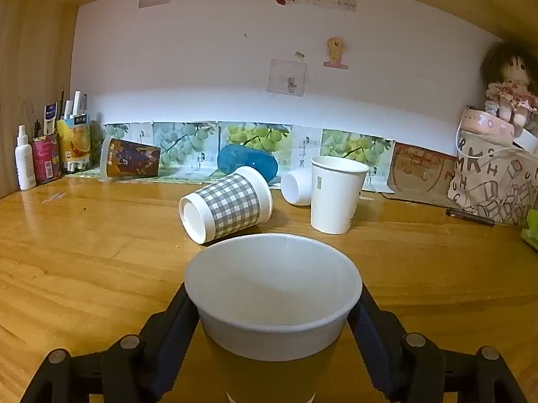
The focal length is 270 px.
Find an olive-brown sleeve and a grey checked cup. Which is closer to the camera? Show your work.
Olive-brown sleeve: pixel (271, 385), depth ≈ 9.1 cm
Grey checked cup: pixel (228, 206), depth ≈ 27.3 cm
Compare the depths: 9.1 < 27.3
Closer to the camera: olive-brown sleeve
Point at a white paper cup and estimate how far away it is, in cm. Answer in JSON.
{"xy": [336, 195], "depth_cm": 31.0}
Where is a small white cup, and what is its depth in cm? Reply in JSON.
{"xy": [296, 189], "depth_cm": 38.4}
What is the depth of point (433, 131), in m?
0.504
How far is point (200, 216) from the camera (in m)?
0.258
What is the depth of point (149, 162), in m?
0.464
